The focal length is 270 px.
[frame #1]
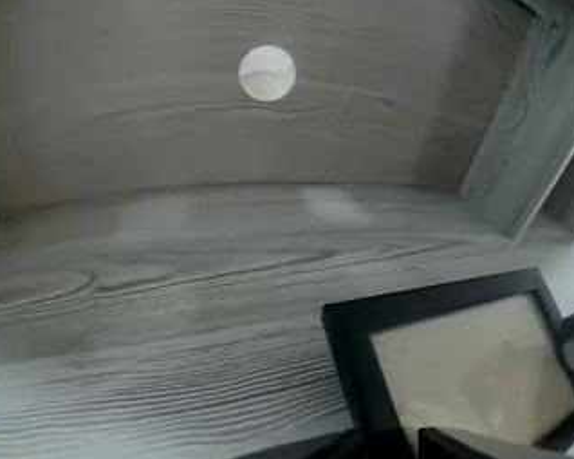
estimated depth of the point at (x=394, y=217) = 29.0 cm
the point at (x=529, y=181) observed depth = 25.6 cm
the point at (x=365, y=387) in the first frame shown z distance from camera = 9.3 cm
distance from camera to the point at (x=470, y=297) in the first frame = 10.9 cm
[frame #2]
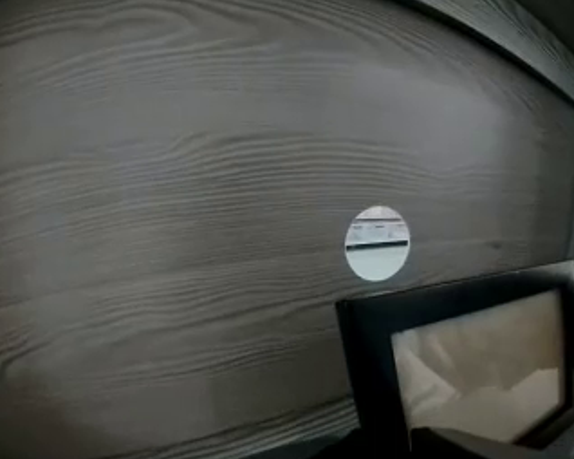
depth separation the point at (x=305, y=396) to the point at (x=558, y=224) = 5.7 cm
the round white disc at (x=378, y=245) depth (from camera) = 17.5 cm
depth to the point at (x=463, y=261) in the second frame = 19.4 cm
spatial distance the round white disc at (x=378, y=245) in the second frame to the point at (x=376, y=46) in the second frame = 13.0 cm
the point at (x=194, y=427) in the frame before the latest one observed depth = 11.9 cm
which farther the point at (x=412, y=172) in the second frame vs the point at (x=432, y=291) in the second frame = The point at (x=412, y=172) in the second frame
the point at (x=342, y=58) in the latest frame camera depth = 15.8 cm
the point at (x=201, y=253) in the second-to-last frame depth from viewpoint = 22.5 cm
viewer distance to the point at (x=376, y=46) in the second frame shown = 16.2 cm
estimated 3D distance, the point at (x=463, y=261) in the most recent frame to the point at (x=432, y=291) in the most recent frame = 13.1 cm
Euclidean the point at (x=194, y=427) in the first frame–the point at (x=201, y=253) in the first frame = 13.1 cm
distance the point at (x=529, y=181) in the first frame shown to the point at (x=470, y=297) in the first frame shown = 27.2 cm
